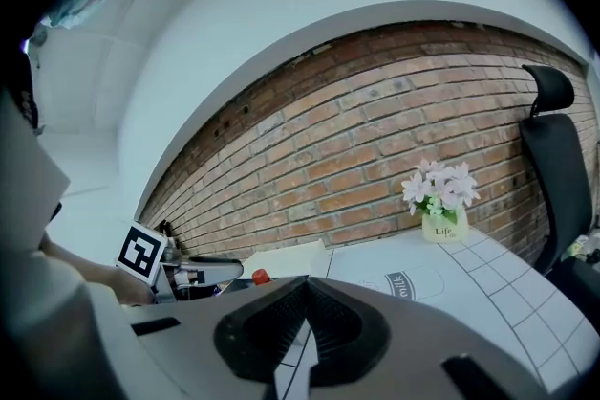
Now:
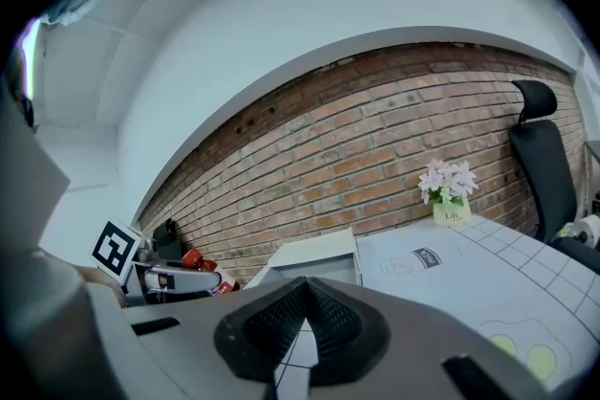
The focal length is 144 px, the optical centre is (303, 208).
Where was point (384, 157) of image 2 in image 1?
[365, 157]
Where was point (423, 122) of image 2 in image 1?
[414, 114]
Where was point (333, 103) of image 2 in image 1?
[307, 98]
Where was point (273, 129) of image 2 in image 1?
[247, 130]
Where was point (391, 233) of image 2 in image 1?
[371, 246]
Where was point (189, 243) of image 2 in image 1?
[182, 244]
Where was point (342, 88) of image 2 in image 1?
[317, 79]
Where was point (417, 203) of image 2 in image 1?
[405, 211]
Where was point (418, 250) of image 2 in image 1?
[393, 274]
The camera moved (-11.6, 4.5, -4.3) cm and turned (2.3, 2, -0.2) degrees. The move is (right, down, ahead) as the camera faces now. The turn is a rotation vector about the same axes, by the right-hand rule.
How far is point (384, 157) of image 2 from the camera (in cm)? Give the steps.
Match in image 1: (365, 157)
Lens distortion: too large to triangulate
Estimated depth ≈ 46.2 cm
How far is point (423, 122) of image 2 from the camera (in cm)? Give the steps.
Match in image 1: (414, 114)
Lens distortion: too large to triangulate
Estimated depth ≈ 38.9 cm
